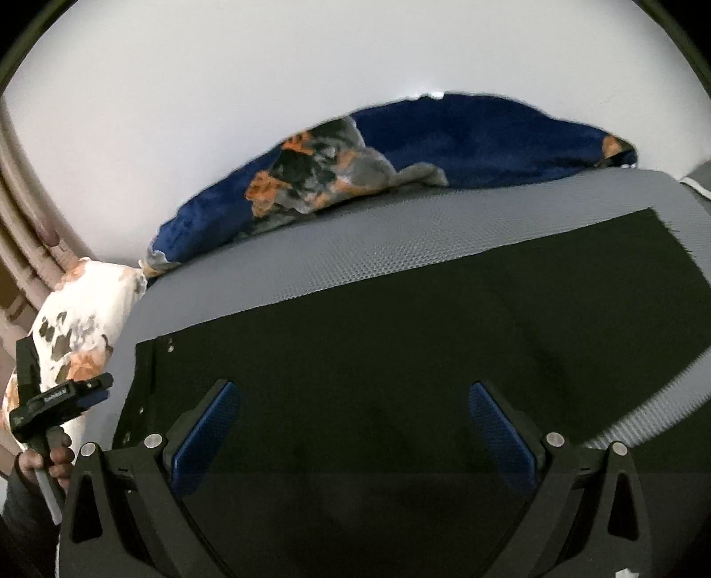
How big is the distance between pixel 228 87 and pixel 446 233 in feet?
1.374

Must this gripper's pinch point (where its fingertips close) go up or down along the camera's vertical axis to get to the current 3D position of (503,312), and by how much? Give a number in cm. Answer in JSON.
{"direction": "up", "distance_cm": 2.9}

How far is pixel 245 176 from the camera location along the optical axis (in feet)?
1.206

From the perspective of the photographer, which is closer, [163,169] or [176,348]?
[176,348]

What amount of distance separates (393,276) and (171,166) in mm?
521

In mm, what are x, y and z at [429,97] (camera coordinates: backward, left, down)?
(-287, -102, -280)

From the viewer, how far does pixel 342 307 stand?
0.262m

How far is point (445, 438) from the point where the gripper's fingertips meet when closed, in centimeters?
8.1

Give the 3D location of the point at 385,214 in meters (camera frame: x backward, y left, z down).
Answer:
(-0.339, -0.041, -0.113)

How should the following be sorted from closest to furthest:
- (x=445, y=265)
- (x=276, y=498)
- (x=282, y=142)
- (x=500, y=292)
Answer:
1. (x=276, y=498)
2. (x=500, y=292)
3. (x=445, y=265)
4. (x=282, y=142)

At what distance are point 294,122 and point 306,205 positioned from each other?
0.153 m

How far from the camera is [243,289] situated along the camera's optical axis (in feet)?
1.142

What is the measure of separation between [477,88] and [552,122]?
0.122 m

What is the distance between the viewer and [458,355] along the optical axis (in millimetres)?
189

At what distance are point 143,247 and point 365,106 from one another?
2.305 ft

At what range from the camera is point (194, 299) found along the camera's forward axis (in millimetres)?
389

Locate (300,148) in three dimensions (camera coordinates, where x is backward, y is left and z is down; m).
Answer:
(-0.335, 0.074, -0.215)

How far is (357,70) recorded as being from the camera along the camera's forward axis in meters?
0.294

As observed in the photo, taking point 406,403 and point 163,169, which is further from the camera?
point 163,169

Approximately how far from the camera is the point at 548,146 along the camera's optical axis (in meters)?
0.255

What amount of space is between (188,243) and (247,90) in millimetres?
295

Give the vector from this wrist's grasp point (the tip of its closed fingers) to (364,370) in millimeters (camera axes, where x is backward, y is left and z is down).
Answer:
(-81, -7, 16)

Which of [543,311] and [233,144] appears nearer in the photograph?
[543,311]

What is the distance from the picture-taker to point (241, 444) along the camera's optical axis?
190 millimetres

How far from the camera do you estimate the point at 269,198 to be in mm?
373

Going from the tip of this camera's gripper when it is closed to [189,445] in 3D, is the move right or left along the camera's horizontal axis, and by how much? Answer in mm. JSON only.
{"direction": "left", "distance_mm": 53}

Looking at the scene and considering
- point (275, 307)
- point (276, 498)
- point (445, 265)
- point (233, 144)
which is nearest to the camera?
point (276, 498)
